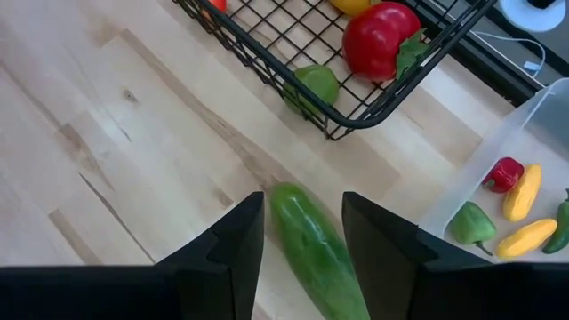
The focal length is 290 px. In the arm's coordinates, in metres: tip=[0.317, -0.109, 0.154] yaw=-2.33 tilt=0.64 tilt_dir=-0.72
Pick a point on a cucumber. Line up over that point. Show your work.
Cucumber: pixel (315, 250)
Going straight down, the gripper lands at: (301, 225)
Error right in the picture ≈ 0.010 m
Error up in the picture ≈ -0.019 m
Picture right, in the arm's axes = (cos(yaw), sin(yaw)) = (cos(-2.33), sin(-2.33)) = (-0.688, -0.725)
Picture up, in the arm's axes = (-sin(yaw), cos(yaw)) = (0.725, -0.688)
Move = error right × picture right + error up × picture up = 0.010 × (-0.688, -0.725) + (-0.019) × (0.725, -0.688) = (-0.021, 0.006) m
Target = tip + move = (0.317, -0.109) + (-0.021, 0.006) = (0.296, -0.103) m
Distance to move = √((-0.021)² + 0.006²) = 0.022 m
Lined up before moving (within 0.02 m)? 0.022 ≥ 0.02, so no
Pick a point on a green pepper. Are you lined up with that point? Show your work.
Green pepper: pixel (473, 228)
Going straight down, the gripper lands at: (301, 225)
Error right in the picture ≈ 0.145 m
Error up in the picture ≈ -0.003 m
Picture right, in the arm's axes = (cos(yaw), sin(yaw)) = (cos(-2.33), sin(-2.33)) = (-0.688, -0.725)
Picture up, in the arm's axes = (-sin(yaw), cos(yaw)) = (0.725, -0.688)
Move = error right × picture right + error up × picture up = 0.145 × (-0.688, -0.725) + (-0.003) × (0.725, -0.688) = (-0.102, -0.103) m
Target = tip + move = (0.317, -0.109) + (-0.102, -0.103) = (0.215, -0.212) m
Distance to move = √((-0.102)² + (-0.103)²) = 0.145 m
Lined up (within 0.02 m)? 0.145 ≥ 0.02, so no
